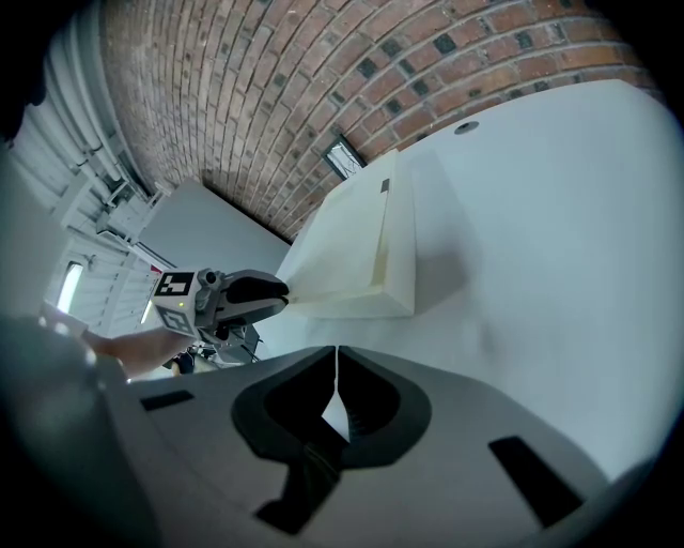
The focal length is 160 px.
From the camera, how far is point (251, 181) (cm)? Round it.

about 74 centimeters

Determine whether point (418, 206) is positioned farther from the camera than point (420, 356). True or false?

true

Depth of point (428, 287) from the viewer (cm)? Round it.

about 16 centimeters

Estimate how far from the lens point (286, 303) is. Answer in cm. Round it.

about 23 centimeters

